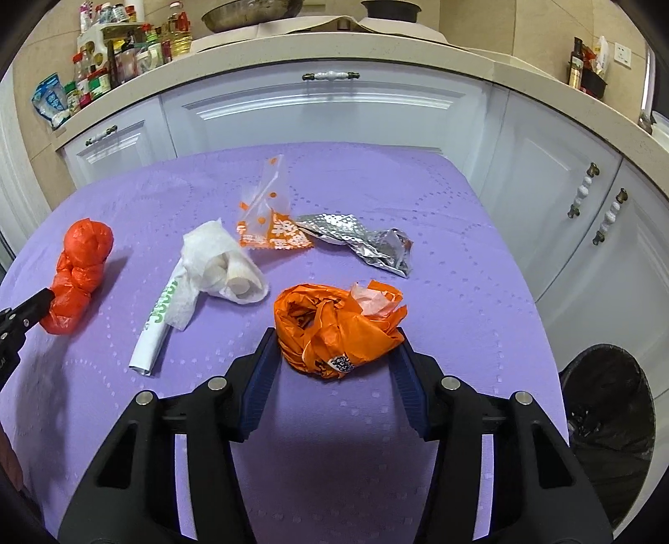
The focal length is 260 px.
Q1. Could you estimate how far the surface at <225, 83> is from the camera?
1. 73.8 centimetres
2. 22.1 centimetres
3. 40.4 centimetres
A1. 3

Q2. The surface at <494, 404> closer than 4 centimetres to the lens?
1. No
2. Yes
A2. 1

Q3. What's the range from the camera to the surface at <497, 283>?
1. 3.7 centimetres
2. 7.5 centimetres
3. 31.3 centimetres
4. 15.3 centimetres
A3. 4

Q4. What is the depth value of the surface at <186, 321>?
1. 21.2 centimetres
2. 13.3 centimetres
3. 33.8 centimetres
A4. 2

Q5. What's the z-distance of the surface at <269, 80> from the camera?
1. 42.0 centimetres
2. 5.5 centimetres
3. 10.8 centimetres
4. 21.3 centimetres
A5. 1

Q6. which one is more distant the surface at <386, 295> or the surface at <495, 187>
1. the surface at <495, 187>
2. the surface at <386, 295>
A6. 1

